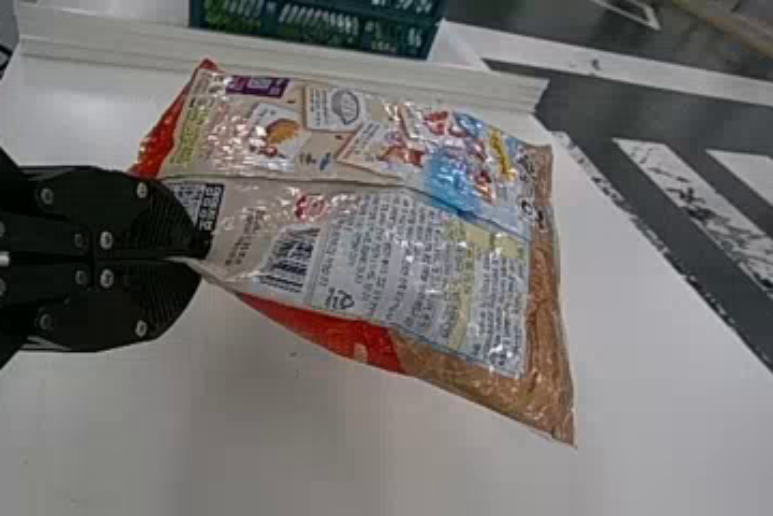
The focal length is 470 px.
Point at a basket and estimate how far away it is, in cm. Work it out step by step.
Location: (389, 26)
Endpoints: (211, 29), (436, 29)
Span in pixels = 436 - 211 = 225 px
Physical span ~ 26.9 cm
Depth = focal length * physical span / span in pixels = 470 * 26.9 / 225 = 56.2 cm
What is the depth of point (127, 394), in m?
0.24
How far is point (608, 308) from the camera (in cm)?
38.3
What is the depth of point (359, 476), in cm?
24.2
